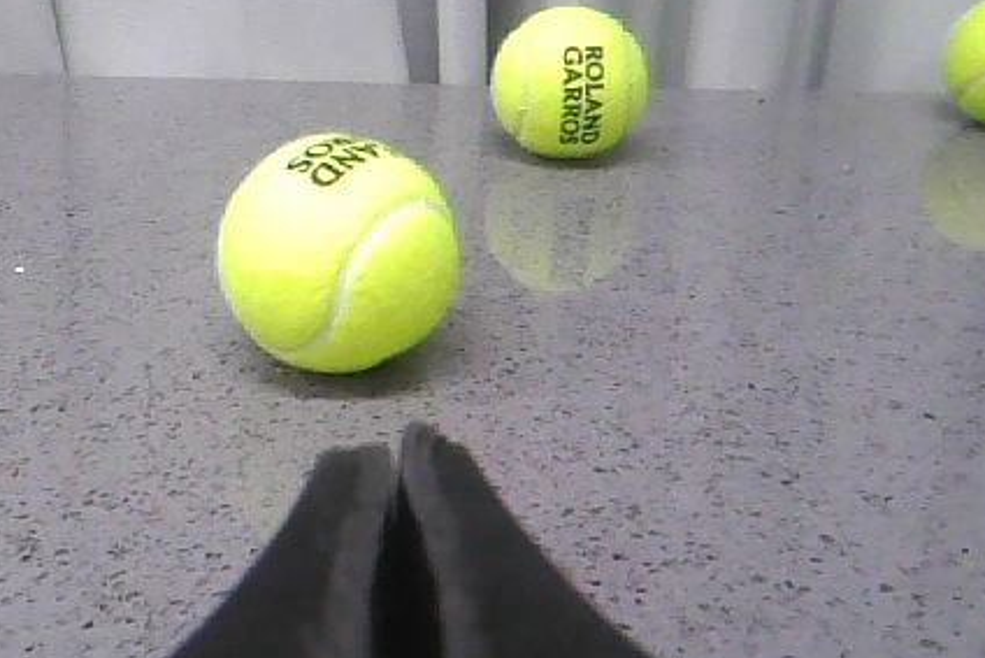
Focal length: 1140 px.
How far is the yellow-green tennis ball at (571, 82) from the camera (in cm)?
50.7
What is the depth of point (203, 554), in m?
0.256
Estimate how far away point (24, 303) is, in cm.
38.0
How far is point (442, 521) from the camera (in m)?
0.099
